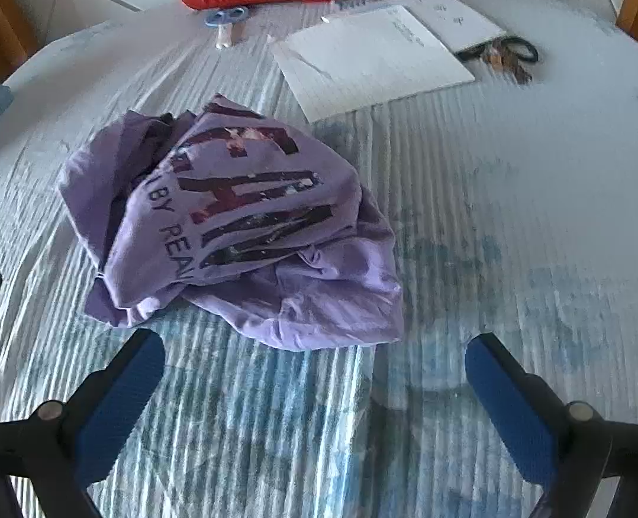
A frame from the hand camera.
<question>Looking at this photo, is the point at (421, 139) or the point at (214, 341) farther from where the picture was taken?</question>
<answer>the point at (421, 139)</answer>
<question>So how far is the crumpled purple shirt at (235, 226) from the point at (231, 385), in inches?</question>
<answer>4.2 inches</answer>
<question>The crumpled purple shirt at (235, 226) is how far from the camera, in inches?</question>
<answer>8.2 inches</answer>
